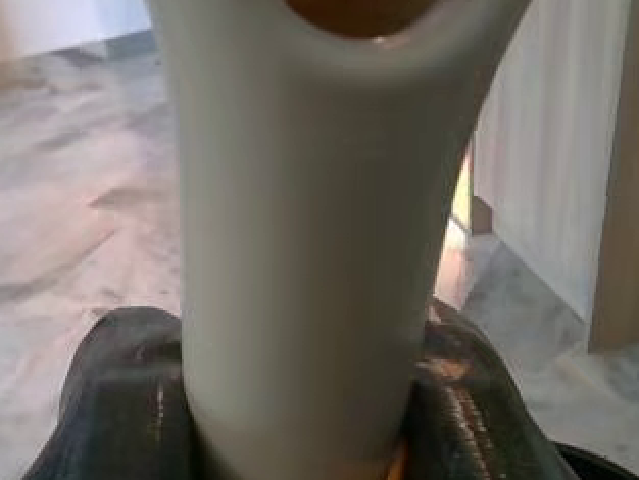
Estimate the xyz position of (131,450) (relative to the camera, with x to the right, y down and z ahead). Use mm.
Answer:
(-15, 16, 63)

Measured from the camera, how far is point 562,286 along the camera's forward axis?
51.56 inches

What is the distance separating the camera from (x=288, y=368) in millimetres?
64

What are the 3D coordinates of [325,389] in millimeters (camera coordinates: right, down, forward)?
(0, 12, 65)

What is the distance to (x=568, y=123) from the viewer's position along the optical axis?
1.20 meters

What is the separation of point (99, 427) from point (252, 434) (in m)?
0.01

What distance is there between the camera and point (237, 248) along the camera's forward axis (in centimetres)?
6.1

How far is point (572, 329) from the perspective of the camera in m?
1.31

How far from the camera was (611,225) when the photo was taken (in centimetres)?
115.3

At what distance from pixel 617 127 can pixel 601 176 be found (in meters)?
0.08

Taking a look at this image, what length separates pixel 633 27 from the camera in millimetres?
1018

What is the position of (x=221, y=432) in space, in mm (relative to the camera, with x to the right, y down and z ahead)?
(-8, 16, 68)

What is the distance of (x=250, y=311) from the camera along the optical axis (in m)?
0.06

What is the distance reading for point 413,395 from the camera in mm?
74
